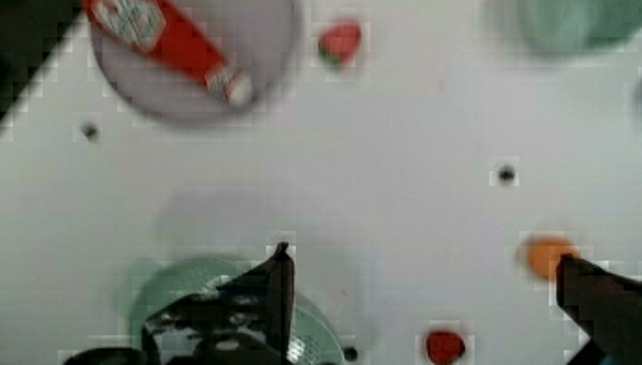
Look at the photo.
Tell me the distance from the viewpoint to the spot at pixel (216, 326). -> 114 millimetres
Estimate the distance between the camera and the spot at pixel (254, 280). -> 133 millimetres
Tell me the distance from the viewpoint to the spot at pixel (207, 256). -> 627 millimetres
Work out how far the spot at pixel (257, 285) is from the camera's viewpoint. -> 132 millimetres
